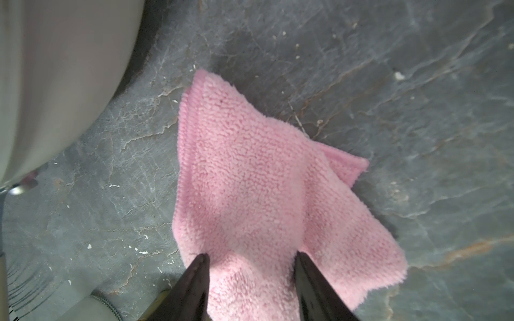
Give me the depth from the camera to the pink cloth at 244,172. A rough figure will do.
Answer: 4 inches
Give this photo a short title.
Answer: Gripper Over a Pink Cloth
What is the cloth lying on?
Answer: The cloth is lying on a dark grey, stone-like surface.
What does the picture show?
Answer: Two dark gripper fingers are over a crumpled pink cloth on a dark grey, veined surface, with a blurry pale rounded object at the upper left.
